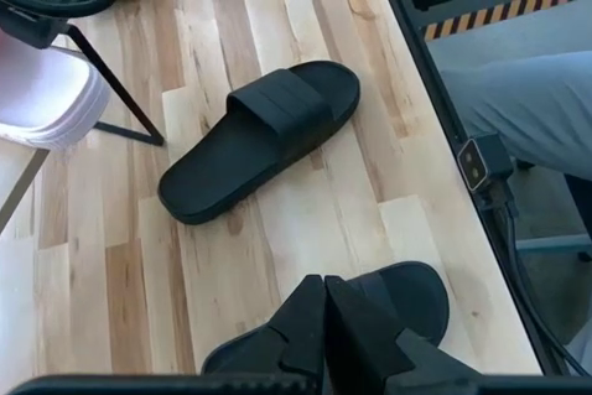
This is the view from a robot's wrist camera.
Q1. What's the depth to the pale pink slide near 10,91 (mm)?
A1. 315 mm

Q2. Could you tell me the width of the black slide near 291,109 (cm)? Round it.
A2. 10 cm

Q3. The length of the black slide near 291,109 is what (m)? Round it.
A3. 0.26 m

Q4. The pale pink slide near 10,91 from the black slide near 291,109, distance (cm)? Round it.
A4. 25 cm

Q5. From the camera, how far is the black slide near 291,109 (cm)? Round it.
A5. 42 cm

